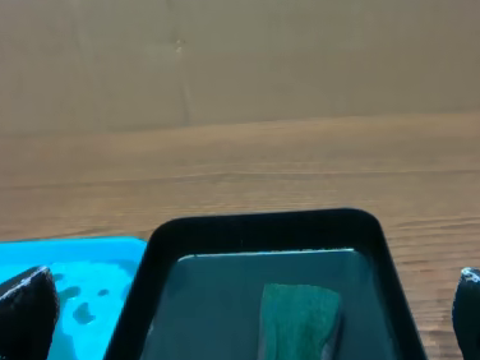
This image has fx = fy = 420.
tcp to the glossy black tray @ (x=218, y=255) along the approach axis, how far
About 22.0 centimetres.
tcp to the green sponge along the approach axis, how far
About 13.9 centimetres.
The green sponge — how much sideways and how much up or down to line up?
Right 3.2 centimetres; down 15.8 centimetres.
By how much, and which way, is the glossy black tray off to the side of the gripper?
Left 3.2 centimetres.
